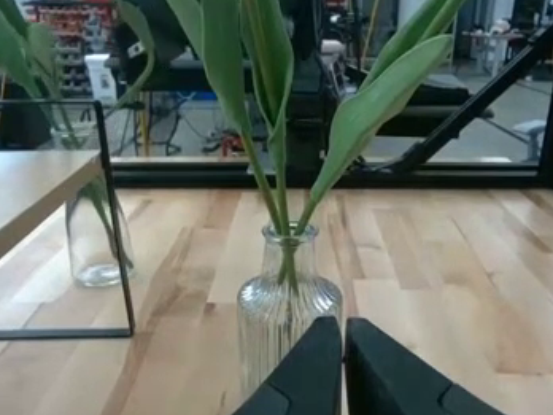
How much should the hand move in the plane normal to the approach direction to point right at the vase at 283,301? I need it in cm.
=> 1.7 centimetres left, 5.8 centimetres down
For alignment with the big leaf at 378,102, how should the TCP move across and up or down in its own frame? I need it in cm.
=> 2.3 centimetres right, 4.0 centimetres up
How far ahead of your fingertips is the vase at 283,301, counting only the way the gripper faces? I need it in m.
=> 0.139 metres
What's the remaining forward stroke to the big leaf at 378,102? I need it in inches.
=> 4.8 inches
